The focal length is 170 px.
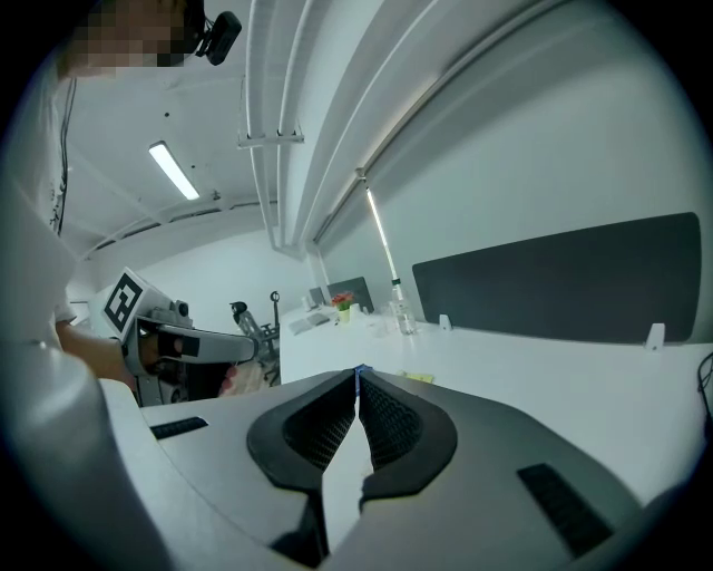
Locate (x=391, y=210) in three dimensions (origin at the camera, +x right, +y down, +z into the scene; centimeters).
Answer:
(22.7, -50.8, 102.7)

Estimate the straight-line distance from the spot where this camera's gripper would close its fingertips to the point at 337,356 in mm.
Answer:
571

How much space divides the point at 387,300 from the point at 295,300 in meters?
2.440

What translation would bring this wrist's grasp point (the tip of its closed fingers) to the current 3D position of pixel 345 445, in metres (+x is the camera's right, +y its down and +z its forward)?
(-0.013, 0.233, 0.135)

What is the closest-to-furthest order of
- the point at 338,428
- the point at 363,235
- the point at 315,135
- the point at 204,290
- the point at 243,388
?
the point at 338,428 → the point at 315,135 → the point at 363,235 → the point at 243,388 → the point at 204,290

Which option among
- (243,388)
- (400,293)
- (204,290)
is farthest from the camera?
(204,290)

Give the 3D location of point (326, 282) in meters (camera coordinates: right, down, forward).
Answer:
(-0.505, -0.097, 2.840)

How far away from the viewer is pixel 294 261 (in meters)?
3.400

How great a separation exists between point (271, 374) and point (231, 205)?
3.441m

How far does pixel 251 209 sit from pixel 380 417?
416.1cm

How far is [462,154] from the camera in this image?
0.520 meters

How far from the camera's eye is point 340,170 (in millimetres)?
1128

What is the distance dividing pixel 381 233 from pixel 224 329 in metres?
3.346

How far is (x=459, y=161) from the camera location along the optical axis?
0.546 metres

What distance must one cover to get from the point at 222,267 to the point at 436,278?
3.673 m

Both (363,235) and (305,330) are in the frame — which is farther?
(363,235)

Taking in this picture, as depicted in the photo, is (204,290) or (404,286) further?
(204,290)

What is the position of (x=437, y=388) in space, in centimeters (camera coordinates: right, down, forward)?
(4.1, 5.1, 7.4)

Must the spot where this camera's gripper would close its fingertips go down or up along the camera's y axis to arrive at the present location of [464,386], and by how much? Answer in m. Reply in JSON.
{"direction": "down", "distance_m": 0.151}

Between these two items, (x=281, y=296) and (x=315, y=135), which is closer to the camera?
(x=315, y=135)

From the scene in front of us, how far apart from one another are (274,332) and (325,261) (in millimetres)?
1342

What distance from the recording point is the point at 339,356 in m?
0.627

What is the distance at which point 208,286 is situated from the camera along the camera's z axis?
263.9 cm

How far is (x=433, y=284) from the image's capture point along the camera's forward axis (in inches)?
21.72

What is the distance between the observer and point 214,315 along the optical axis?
2.656m

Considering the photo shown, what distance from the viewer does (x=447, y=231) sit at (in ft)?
2.415

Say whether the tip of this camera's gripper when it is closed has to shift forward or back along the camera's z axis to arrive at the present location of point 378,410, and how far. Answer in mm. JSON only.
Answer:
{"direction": "back", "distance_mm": 26}
